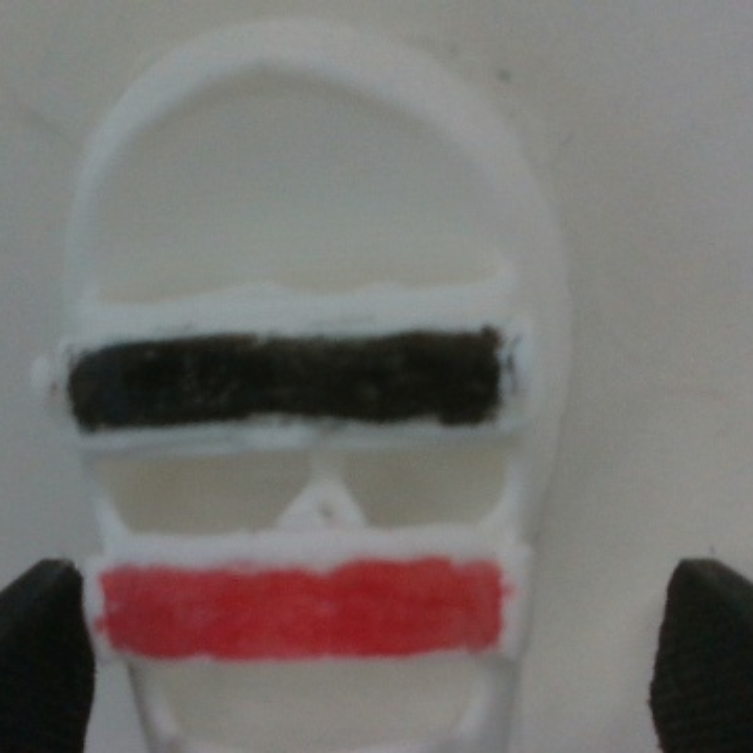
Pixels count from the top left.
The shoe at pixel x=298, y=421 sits 46 millimetres from the gripper's fingertips.
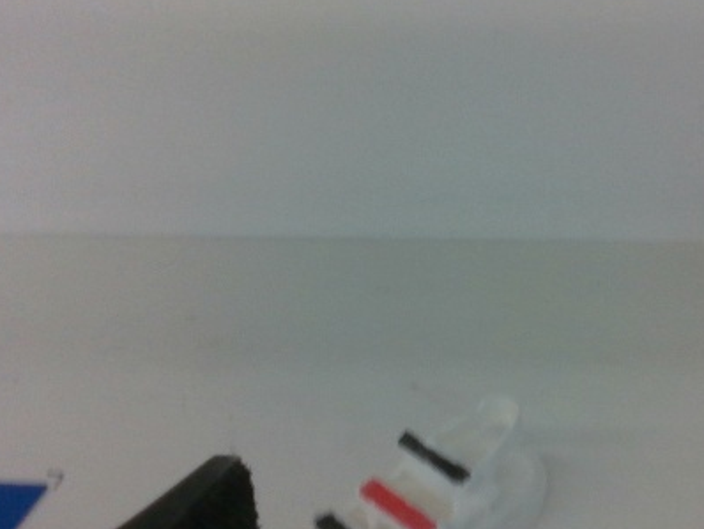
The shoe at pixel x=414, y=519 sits 203 millimetres from the gripper's fingertips.
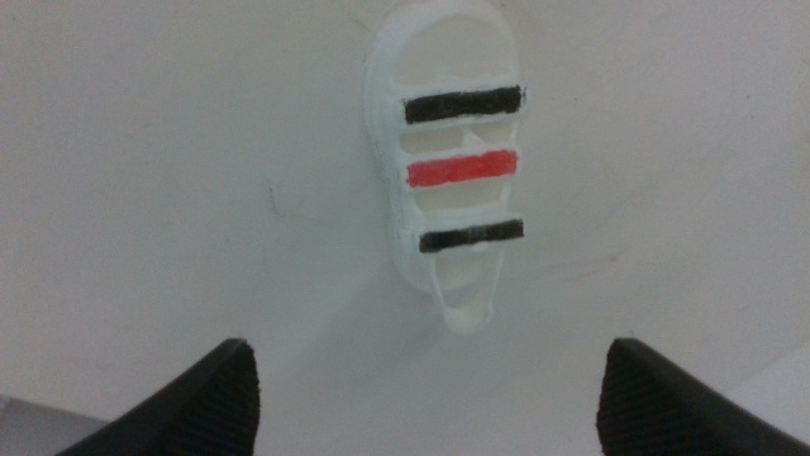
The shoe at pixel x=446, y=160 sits 90 millimetres from the gripper's fingertips.
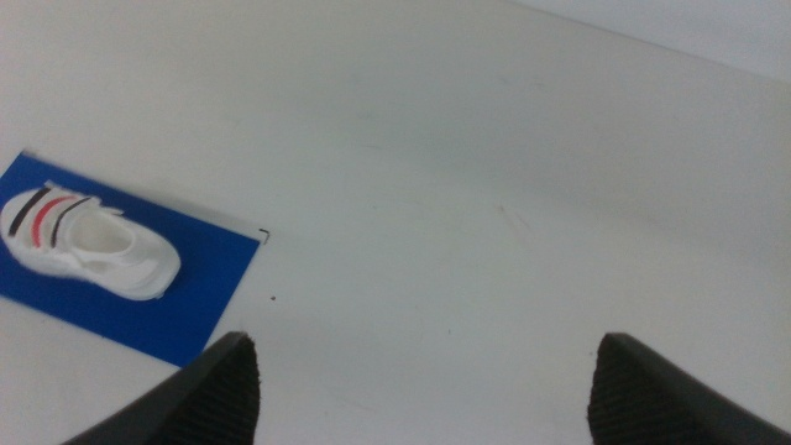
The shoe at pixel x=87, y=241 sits 325 millimetres from the gripper's fingertips.
